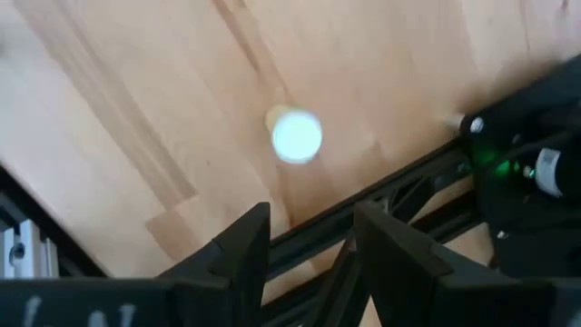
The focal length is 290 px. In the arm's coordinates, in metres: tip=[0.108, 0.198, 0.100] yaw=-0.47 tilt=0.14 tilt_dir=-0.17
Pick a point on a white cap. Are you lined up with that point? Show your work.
White cap: at (297, 131)
Where the gripper would land: (285, 142)
Error right in the picture ~ 0.000 m
Error up in the picture ~ 0.020 m
Picture right, in the arm's axes = (cos(yaw), sin(yaw)) = (cos(-0.47), sin(-0.47)) = (0.892, -0.453)
Picture up, in the arm's axes = (-sin(yaw), cos(yaw)) = (0.453, 0.892)
Move = error right * picture right + error up * picture up = 0.000 * (0.892, -0.453) + 0.020 * (0.453, 0.892) = (0.009, 0.018) m
New position = tip + move = (0.108, 0.198) + (0.009, 0.018) = (0.117, 0.216) m
Distance to move = sqrt(0.009**2 + 0.018**2) = 0.02012 m
Lined up (within 0.02 m)? 0.02012 >= 0.02, so no
